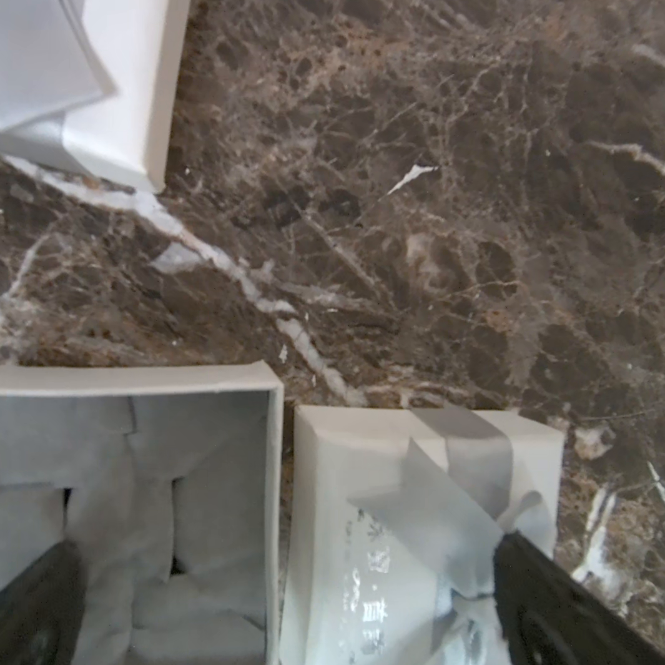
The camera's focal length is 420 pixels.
1. Does a rightward nudge carry the grey foam insert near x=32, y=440 toward the centre or away from the centre of the image?
Toward the centre
2. A card covers exactly one half of the image, left or right. Which half must it be if the grey foam insert is hidden?
Left
